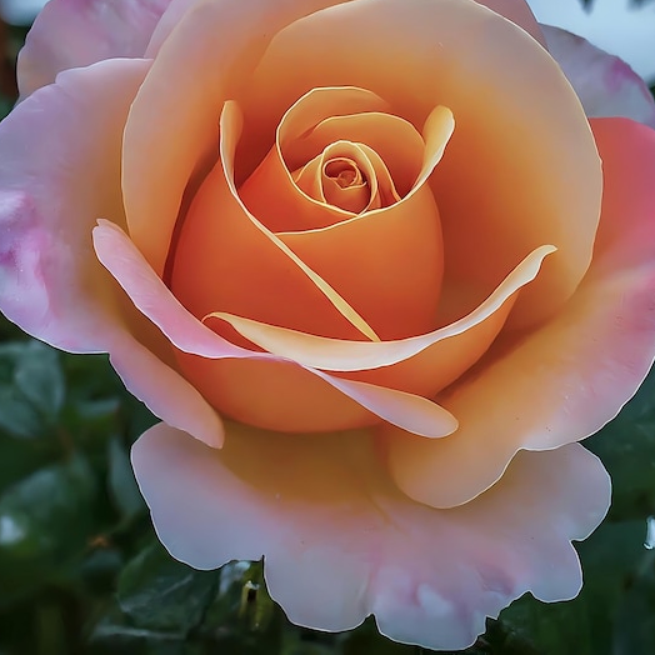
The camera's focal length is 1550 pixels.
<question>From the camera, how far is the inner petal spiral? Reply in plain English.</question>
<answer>From the lens, the inner petal spiral is about 8.6 in away.</answer>
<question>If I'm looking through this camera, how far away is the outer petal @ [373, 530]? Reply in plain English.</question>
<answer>The outer petal @ [373, 530] is at a depth of 7.9 in.</answer>
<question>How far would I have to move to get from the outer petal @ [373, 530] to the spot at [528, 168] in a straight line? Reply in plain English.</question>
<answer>Taking depth into account, the outer petal @ [373, 530] and the spot at [528, 168] are 2.1 in apart.</answer>
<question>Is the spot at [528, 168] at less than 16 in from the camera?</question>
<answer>yes</answer>
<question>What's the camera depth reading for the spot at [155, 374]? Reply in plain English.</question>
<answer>As far as I can tell, the spot at [155, 374] is 7.6 in from the camera.</answer>
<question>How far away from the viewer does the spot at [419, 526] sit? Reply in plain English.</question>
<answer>From the viewpoint of this photo, the spot at [419, 526] is 8.0 in away.</answer>
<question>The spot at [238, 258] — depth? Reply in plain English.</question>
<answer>The depth of the spot at [238, 258] is 8.0 in.</answer>
